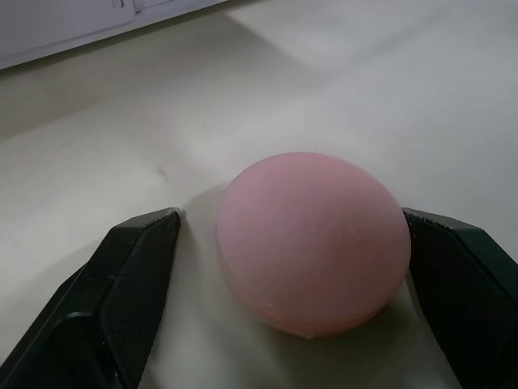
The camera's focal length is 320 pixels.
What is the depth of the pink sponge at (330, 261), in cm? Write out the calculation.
Actual size ≈ 5.4 cm
Edges: (241, 172), (379, 310)
Size in the image = √((379 − 241)² + (310 − 172)²) = 195 px
Distance from the camera = focal length × actual size / size in the image = 320 × 5.4 / 195 = 8.9 cm
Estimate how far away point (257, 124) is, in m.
0.14
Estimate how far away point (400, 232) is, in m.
0.08
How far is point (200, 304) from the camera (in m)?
0.09
